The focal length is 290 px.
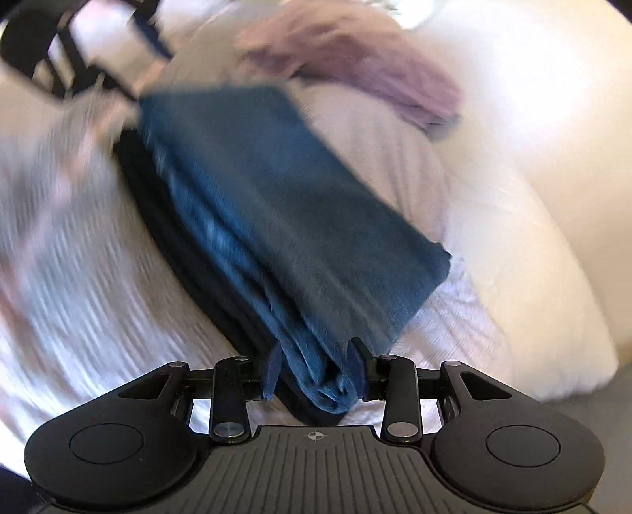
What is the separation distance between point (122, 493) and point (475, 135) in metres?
0.770

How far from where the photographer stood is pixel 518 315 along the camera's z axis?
39.4 cm

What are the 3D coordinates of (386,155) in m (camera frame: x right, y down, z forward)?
(0.115, -0.210, 0.475)

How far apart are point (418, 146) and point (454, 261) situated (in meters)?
0.255

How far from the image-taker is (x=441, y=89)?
0.531 meters

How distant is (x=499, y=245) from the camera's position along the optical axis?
449mm

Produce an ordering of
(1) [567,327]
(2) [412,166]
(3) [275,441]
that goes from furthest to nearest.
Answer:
1. (2) [412,166]
2. (1) [567,327]
3. (3) [275,441]

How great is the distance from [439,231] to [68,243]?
481 millimetres

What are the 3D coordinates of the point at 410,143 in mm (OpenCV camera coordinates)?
(178, -261, 524)

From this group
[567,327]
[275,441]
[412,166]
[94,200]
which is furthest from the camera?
[412,166]

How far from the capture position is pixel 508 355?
372mm

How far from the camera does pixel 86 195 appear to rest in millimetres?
184

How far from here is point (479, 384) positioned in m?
0.074

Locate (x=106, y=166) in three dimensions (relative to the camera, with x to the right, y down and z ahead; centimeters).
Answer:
(-20.0, -10.2, 20.9)

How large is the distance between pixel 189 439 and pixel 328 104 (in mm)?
556

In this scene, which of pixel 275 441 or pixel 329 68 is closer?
pixel 275 441

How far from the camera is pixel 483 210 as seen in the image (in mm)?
487

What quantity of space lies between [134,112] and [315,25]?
411mm

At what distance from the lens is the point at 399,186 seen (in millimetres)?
454

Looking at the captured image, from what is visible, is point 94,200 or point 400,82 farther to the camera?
point 400,82

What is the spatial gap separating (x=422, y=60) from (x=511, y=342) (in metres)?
0.600

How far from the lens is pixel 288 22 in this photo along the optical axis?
1.414 ft

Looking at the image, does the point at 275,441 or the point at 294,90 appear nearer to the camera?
the point at 275,441
